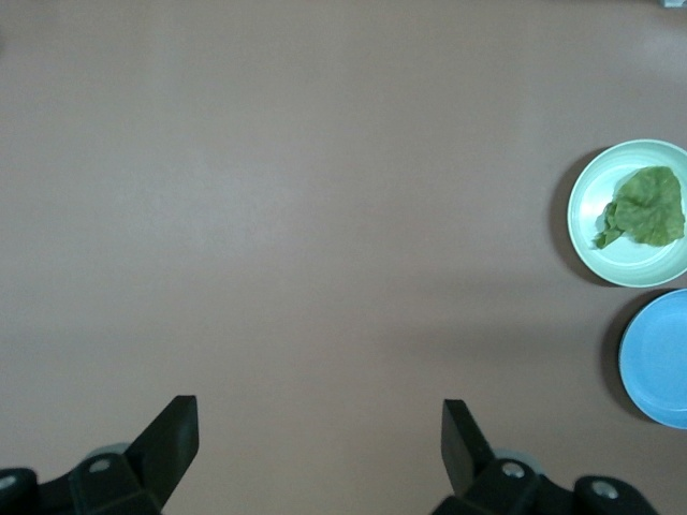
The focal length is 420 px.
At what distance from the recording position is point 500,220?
1.915 feet

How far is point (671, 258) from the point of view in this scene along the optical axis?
570mm

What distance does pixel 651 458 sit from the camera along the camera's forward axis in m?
0.60

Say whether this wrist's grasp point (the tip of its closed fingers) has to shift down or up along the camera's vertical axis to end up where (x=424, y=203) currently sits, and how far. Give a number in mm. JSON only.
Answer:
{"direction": "up", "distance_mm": 145}

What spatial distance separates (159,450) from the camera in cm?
12.1

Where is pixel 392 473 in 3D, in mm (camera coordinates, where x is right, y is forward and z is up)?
(66, 605, -309)

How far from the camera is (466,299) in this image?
59.0cm

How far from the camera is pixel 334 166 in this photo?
0.58 metres

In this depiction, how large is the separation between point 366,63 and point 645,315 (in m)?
0.52

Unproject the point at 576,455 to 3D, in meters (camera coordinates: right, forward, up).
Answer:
(0.335, 0.600, -0.281)

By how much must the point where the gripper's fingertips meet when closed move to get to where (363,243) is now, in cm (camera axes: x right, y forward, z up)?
(3.3, 42.4, 8.9)

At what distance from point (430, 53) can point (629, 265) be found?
1.328ft

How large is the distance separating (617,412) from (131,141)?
0.80 metres

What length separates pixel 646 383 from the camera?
1.916 ft

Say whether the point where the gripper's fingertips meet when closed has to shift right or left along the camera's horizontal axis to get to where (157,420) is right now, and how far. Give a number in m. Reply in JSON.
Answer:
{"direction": "left", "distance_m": 0.050}

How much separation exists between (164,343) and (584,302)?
605 millimetres

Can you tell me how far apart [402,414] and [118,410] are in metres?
0.41

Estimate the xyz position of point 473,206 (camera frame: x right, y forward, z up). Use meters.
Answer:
(0.178, 0.583, 0.078)

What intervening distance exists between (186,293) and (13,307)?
25.5cm

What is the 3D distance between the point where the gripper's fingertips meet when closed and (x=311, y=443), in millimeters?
486

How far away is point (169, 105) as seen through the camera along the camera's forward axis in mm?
581

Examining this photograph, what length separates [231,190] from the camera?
1.923 feet
